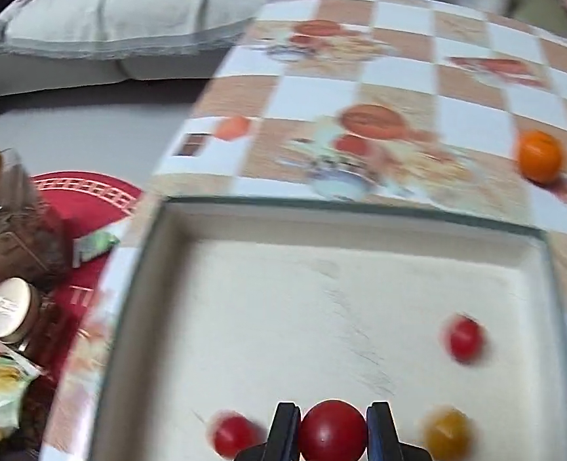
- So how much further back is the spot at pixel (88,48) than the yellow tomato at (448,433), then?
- The spot at pixel (88,48) sits deeper in the scene than the yellow tomato at (448,433), by 84.4 centimetres.
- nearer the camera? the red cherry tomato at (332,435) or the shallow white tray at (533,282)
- The nearer to the camera, of the red cherry tomato at (332,435) and the shallow white tray at (533,282), is the red cherry tomato.
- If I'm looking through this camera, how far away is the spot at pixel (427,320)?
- In this image, the depth of the spot at pixel (427,320) is roughly 19.3 centimetres.
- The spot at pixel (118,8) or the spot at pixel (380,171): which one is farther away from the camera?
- Comparing the spot at pixel (118,8) with the spot at pixel (380,171), the object at greater depth is the spot at pixel (118,8).
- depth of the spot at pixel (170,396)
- From the viewpoint of this photo, the spot at pixel (170,396) is 17.9 centimetres away.
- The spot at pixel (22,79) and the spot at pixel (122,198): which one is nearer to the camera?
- Of the spot at pixel (22,79) and the spot at pixel (122,198), nearest the camera position is the spot at pixel (122,198).
